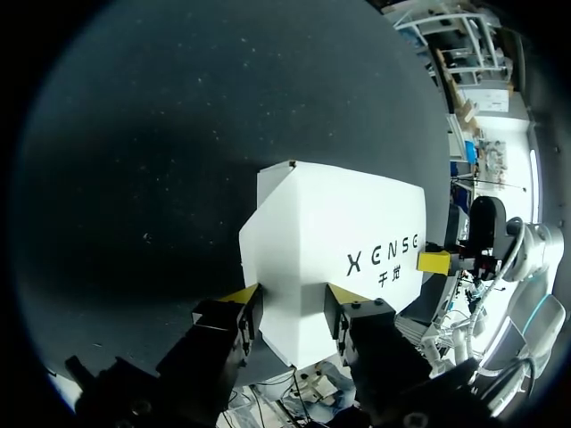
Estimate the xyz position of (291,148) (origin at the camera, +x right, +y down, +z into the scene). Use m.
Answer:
(-0.002, -0.053, 0.131)

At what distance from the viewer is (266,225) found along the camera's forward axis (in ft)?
0.363

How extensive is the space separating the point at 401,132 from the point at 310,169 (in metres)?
0.218

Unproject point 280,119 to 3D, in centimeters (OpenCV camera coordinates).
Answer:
(-0.9, -7.4, 12.2)

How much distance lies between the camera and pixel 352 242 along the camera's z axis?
0.126 meters

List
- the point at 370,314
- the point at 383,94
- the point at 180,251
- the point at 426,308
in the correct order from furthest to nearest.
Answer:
the point at 426,308 → the point at 383,94 → the point at 180,251 → the point at 370,314

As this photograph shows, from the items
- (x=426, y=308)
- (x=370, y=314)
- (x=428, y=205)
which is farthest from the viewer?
(x=426, y=308)

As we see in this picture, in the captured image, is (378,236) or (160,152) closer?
(160,152)

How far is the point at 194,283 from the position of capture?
0.105 meters

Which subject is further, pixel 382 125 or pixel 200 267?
pixel 382 125

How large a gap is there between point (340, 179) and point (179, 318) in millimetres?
145

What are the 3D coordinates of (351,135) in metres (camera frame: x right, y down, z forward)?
(0.057, -0.083, 0.164)

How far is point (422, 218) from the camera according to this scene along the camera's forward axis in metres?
0.197

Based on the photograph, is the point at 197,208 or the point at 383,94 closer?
the point at 197,208

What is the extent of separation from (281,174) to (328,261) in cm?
6.1

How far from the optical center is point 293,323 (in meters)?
0.111

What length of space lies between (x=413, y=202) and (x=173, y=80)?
245 millimetres

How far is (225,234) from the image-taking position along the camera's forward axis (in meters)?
0.114

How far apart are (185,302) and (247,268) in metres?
0.051

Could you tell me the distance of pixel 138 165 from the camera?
0.253ft

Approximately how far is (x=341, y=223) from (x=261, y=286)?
6.6 centimetres

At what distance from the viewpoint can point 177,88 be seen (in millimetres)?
79

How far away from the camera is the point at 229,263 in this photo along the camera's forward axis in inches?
4.62
